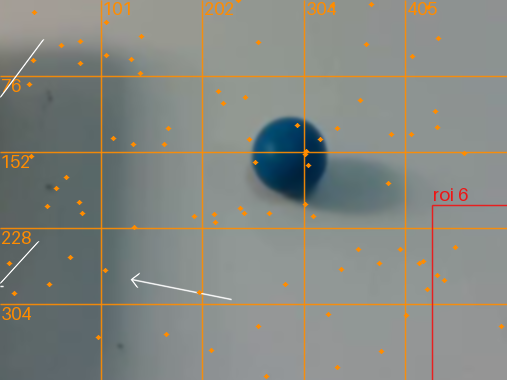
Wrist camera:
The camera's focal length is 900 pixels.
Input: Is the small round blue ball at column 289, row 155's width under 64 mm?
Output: Yep
